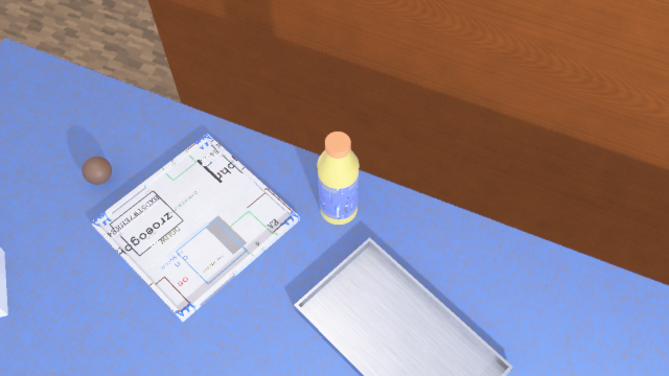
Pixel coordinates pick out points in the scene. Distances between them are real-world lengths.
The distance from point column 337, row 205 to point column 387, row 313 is 15.1 cm.
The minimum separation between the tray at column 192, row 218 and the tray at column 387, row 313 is 8.9 cm.
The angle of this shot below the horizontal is 60 deg.
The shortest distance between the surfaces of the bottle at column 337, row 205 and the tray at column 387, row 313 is 4.2 cm.
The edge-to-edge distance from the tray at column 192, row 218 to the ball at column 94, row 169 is 3.6 cm.
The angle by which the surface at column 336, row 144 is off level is 0 deg.
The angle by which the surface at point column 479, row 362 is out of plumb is 90 deg.
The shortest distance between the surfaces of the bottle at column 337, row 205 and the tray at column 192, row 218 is 3.0 cm.
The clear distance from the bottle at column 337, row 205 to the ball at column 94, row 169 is 29.3 cm.
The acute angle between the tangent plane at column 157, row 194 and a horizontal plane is 0 deg.
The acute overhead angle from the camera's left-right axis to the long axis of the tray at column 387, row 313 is 46 deg.
